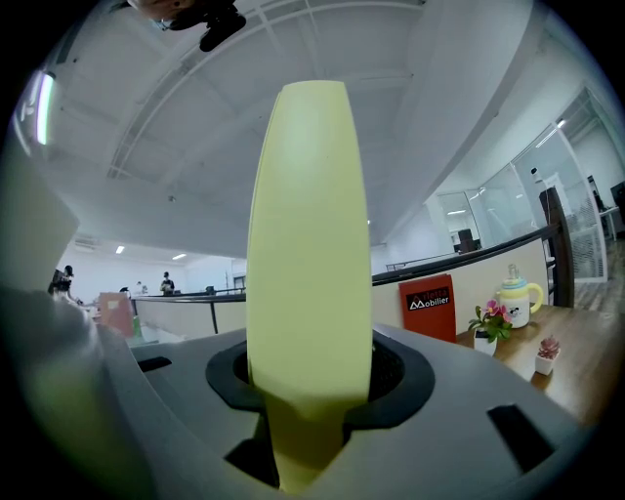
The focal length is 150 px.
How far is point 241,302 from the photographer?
593 mm

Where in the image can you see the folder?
[307,263]

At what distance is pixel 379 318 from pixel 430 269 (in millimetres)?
269

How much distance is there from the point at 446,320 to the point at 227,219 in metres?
4.862

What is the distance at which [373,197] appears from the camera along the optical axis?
4.328 meters

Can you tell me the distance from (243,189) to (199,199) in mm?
1159

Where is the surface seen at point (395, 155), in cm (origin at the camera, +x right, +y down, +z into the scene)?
(176.2, -212.2, 278.7)

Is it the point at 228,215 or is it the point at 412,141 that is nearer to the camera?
the point at 412,141

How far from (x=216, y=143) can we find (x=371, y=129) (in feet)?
9.485

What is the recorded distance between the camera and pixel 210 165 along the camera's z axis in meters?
2.312

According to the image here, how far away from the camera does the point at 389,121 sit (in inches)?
83.66

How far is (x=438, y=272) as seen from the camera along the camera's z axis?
17.38 inches

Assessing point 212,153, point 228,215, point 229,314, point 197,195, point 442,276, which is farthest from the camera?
point 228,215

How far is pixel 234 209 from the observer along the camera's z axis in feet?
12.225

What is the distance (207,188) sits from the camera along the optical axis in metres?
2.791

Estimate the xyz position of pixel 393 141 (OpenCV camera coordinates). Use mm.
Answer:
(1615, -2340, 2561)

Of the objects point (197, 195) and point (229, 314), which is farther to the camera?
point (197, 195)

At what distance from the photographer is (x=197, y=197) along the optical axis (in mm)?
2887
